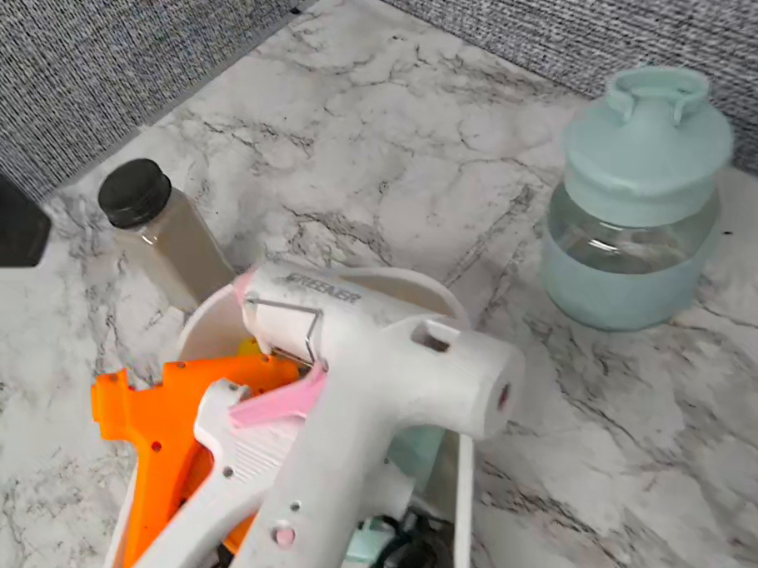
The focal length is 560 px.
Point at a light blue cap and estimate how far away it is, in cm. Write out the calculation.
Pixel: (647, 139)
Endpoints: (646, 226), (652, 66)
Size in the image = √((652 − 646)² + (226 − 66)²) = 160 px
Physical size ≈ 6.9 cm
Depth = focal length × physical size / size in the image = 560 × 6.9 / 160 = 24.1 cm
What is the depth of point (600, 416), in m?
0.302
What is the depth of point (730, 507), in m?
0.265
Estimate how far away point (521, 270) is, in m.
0.363
